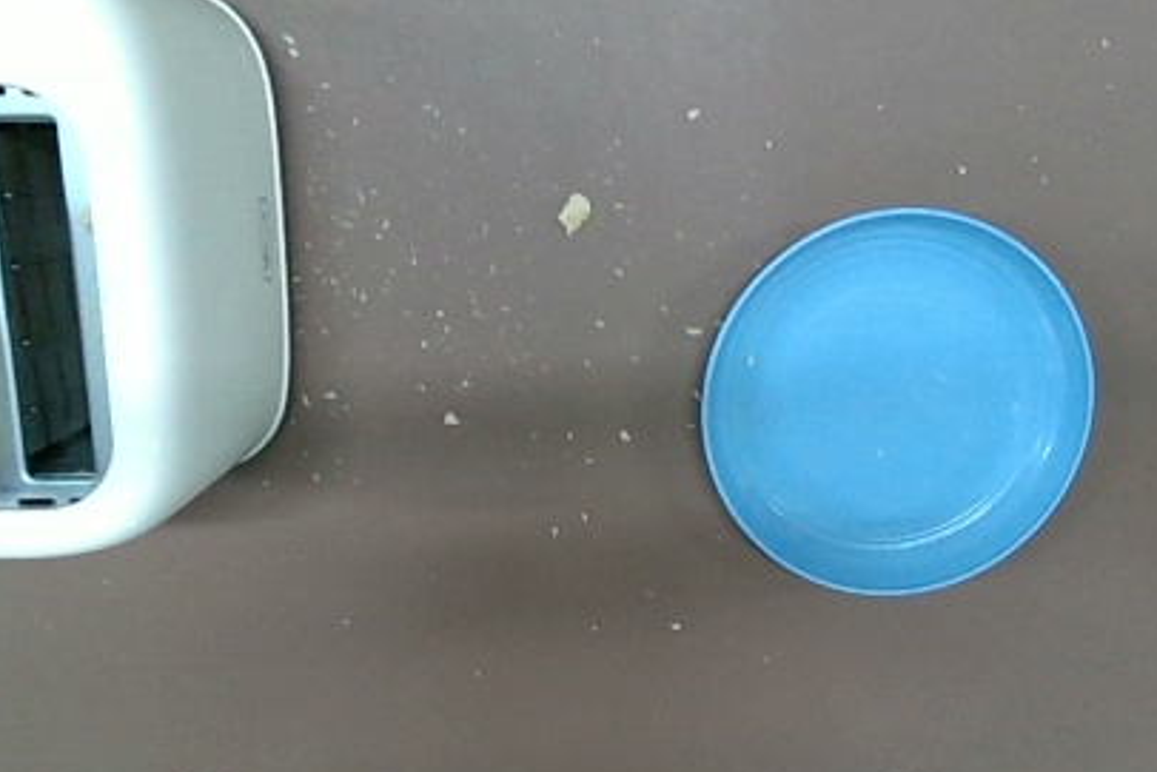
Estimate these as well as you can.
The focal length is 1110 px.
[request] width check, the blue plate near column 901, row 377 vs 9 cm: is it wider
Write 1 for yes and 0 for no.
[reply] 1
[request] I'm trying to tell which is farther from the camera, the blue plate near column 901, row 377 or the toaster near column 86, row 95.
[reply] blue plate
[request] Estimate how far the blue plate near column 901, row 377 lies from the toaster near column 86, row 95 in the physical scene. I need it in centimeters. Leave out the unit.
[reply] 39.1
